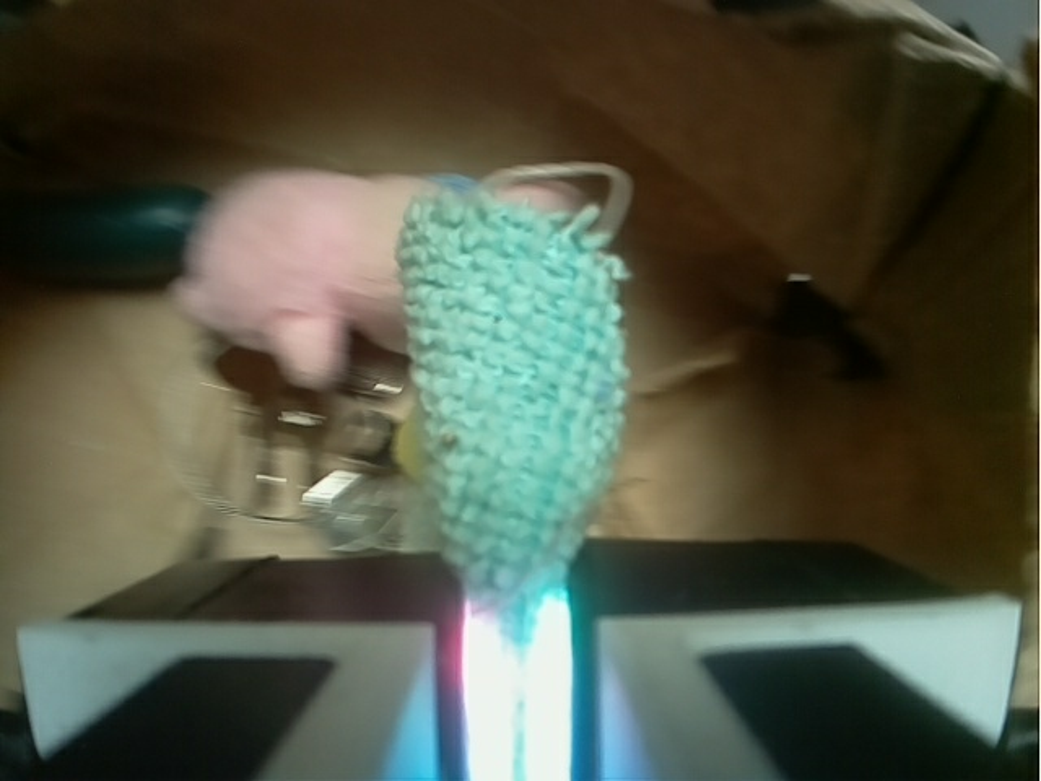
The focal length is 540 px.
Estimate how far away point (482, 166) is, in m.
0.16
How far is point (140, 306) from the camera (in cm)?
14.4
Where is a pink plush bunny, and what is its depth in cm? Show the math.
Pixel: (290, 261)
Opposite edges: (280, 366), (320, 171)
Apparent span = √((320 − 280)² + (366 − 171)²) = 199 px
Actual span ≈ 4.2 cm
Distance from the camera = focal length × actual span ÷ apparent span = 540 × 4.2 ÷ 199 = 11.4 cm
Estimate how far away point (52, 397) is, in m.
0.14
